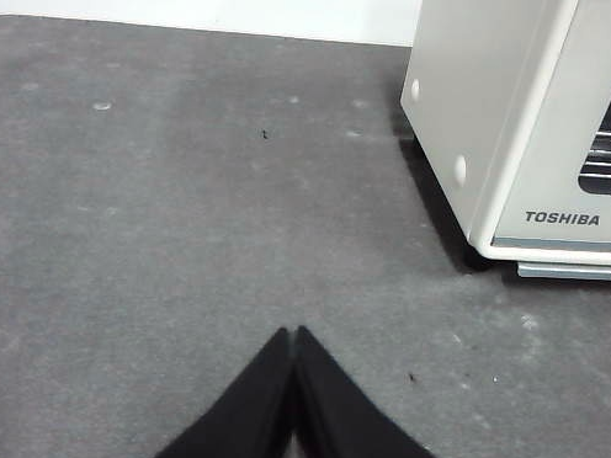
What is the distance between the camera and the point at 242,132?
0.47m

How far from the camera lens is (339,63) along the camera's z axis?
0.63 meters

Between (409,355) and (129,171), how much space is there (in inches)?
9.28

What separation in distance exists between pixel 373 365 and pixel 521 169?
12.1 cm

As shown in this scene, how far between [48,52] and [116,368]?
1.442 feet

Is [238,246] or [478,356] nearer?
[478,356]

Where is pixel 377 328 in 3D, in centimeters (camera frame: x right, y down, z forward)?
(3.8, 5.2, 29.7)

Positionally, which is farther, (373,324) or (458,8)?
(458,8)

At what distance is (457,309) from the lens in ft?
1.03

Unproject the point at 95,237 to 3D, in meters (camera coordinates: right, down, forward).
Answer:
(-0.126, 0.005, 0.335)

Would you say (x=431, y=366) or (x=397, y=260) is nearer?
(x=431, y=366)

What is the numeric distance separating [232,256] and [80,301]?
0.09 meters

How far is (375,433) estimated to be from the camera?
0.08m

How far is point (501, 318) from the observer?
31.3cm

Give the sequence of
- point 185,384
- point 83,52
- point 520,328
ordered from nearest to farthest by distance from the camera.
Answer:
point 185,384, point 520,328, point 83,52

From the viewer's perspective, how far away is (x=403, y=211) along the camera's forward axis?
0.39 metres

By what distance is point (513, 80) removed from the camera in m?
0.27

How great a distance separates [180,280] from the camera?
31.2cm

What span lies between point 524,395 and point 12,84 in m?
0.48

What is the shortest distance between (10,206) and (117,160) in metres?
0.08

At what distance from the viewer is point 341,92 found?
564mm

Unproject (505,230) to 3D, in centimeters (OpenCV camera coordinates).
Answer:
(10.8, 0.1, 30.4)

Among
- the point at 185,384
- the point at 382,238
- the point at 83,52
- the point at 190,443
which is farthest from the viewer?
the point at 83,52
